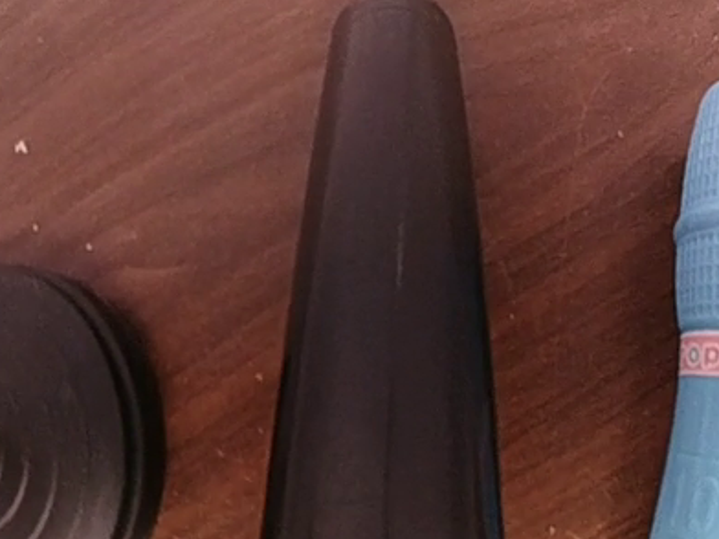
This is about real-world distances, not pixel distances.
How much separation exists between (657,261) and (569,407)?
45 millimetres

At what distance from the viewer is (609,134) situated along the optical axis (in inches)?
6.29

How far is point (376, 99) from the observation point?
118 mm

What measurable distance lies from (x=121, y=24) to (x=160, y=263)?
0.310 ft

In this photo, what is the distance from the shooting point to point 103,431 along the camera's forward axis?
148 millimetres

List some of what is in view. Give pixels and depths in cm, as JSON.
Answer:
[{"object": "black tapered microphone", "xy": [380, 286], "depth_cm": 8.9}]

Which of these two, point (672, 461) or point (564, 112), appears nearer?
point (672, 461)

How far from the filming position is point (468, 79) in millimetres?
171

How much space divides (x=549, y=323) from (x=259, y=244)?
0.263ft

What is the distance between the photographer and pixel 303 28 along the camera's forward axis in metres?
0.186

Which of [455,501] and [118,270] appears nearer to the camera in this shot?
[455,501]

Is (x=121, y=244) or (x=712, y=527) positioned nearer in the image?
(x=712, y=527)

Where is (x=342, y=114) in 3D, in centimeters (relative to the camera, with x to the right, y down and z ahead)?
(-0.3, -3.0, 11.8)

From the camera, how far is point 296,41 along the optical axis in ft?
0.607

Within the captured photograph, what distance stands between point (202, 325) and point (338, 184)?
0.262 feet

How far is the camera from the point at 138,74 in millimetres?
194

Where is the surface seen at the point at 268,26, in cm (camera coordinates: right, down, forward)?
(-2.9, -7.8, 18.9)

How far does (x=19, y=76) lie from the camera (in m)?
0.207
